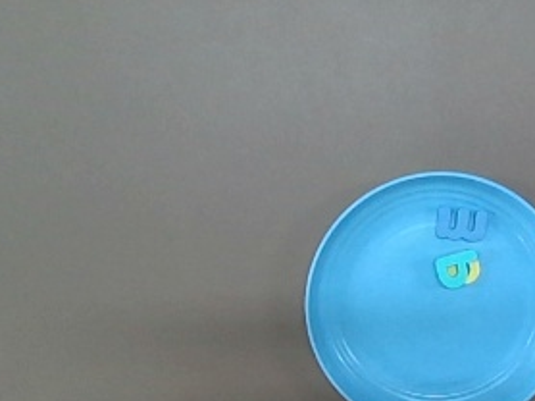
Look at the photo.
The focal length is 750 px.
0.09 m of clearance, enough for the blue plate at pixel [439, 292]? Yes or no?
no
